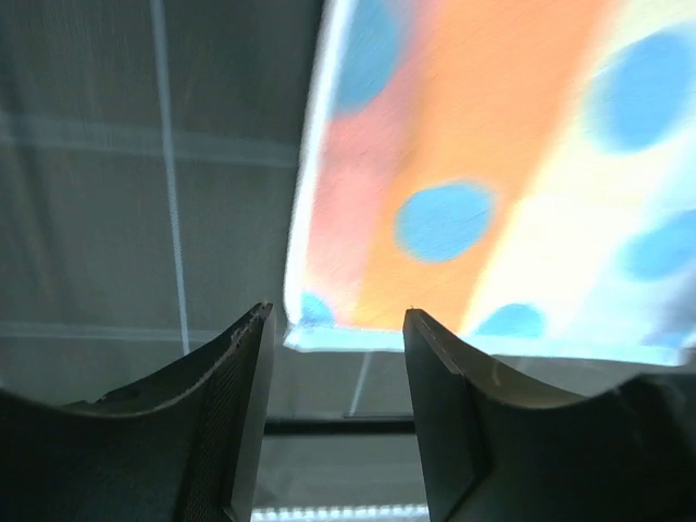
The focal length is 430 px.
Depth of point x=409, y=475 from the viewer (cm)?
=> Estimated at 35 centimeters.
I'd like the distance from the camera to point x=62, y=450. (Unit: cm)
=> Roughly 4 centimeters.
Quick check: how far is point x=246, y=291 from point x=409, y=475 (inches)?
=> I'd say 9 inches.
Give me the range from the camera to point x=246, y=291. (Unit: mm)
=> Close to 220 millimeters.
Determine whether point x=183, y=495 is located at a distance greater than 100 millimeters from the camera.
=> no
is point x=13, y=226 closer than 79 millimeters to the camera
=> no
